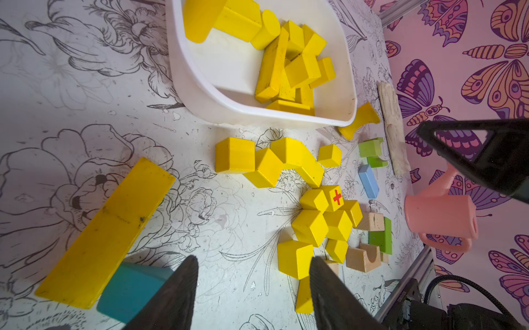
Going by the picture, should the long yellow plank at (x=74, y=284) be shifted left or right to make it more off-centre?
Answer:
left
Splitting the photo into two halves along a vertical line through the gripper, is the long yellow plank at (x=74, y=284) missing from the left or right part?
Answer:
right
